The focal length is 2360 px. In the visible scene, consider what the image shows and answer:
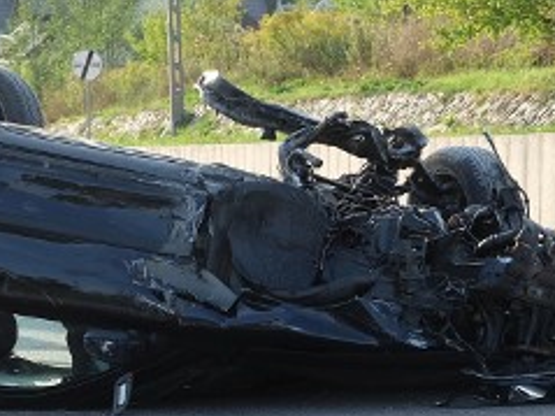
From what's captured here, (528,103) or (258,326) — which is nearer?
(258,326)

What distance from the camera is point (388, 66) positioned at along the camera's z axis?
44436 mm

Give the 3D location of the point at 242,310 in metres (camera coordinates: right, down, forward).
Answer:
(-0.17, 0.49, 11.36)

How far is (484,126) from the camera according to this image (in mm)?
36441

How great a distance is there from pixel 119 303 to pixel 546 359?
2.29 m

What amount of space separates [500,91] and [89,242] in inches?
1050

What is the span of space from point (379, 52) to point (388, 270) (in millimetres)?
34341

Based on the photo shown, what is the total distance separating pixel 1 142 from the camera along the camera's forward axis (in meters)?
11.8

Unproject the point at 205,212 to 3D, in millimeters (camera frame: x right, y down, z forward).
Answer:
(-350, 22, 11469)

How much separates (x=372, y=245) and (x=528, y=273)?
79cm

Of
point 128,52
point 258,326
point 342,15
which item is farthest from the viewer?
point 128,52

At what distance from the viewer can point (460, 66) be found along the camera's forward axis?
4246cm

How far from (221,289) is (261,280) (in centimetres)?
21

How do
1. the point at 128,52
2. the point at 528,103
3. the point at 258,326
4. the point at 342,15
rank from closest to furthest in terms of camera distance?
the point at 258,326 → the point at 528,103 → the point at 342,15 → the point at 128,52

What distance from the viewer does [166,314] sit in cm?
1130

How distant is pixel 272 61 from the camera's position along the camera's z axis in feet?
162

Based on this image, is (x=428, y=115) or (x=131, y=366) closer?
(x=131, y=366)

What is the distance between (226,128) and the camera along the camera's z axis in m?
46.1

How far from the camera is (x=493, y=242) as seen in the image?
11.6 meters

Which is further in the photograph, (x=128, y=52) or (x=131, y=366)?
(x=128, y=52)

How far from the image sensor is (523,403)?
38.9ft

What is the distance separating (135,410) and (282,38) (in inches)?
1473

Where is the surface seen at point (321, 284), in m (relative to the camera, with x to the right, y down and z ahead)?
(0.21, 0.37, 11.47)
